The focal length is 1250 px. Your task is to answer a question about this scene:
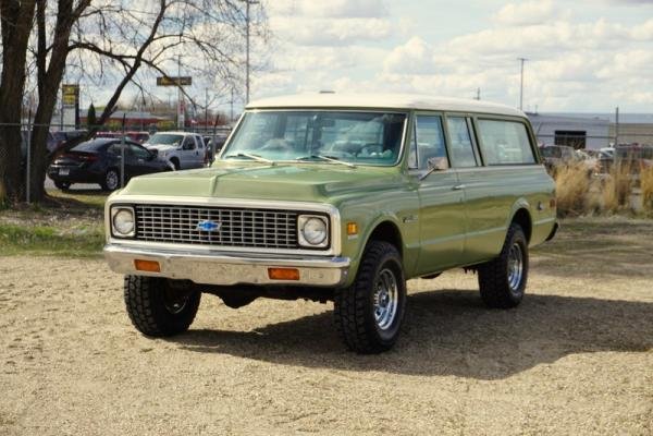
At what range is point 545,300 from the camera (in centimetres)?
1223

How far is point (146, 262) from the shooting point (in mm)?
8703

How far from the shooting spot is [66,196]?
27.6m

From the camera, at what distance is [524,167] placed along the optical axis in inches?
473

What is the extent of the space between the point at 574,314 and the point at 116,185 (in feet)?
70.3

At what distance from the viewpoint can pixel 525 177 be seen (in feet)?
39.1

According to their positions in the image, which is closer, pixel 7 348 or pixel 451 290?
pixel 7 348

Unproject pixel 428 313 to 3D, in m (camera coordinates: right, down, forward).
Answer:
(0.91, 0.85, 11.20)

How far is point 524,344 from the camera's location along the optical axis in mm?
9500

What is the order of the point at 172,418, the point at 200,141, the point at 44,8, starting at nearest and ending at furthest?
1. the point at 172,418
2. the point at 44,8
3. the point at 200,141

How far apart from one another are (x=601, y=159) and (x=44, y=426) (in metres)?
22.0

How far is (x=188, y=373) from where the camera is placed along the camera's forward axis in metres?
8.05

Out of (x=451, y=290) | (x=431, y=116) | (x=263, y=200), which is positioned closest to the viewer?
(x=263, y=200)

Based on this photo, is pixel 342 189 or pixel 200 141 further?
pixel 200 141

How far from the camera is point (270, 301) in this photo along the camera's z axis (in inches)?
457

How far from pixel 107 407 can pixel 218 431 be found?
0.85m

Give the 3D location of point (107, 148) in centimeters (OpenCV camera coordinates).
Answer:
(-547, -172, 3117)

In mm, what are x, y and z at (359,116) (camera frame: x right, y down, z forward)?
(258, -791, 9719)

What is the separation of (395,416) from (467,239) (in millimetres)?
3669

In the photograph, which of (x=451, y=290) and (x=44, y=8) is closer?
(x=451, y=290)

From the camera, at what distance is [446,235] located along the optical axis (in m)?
10.0

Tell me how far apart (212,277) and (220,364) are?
59 cm

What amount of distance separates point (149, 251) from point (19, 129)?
15.3 meters
